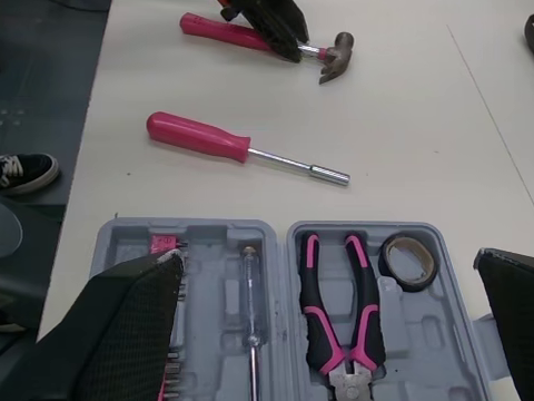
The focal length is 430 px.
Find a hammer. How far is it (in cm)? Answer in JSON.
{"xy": [336, 56], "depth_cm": 43.4}
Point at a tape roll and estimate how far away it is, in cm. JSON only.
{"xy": [398, 245], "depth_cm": 32.4}
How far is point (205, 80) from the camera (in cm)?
41.5
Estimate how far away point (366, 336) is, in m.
0.271
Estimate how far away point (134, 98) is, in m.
0.392
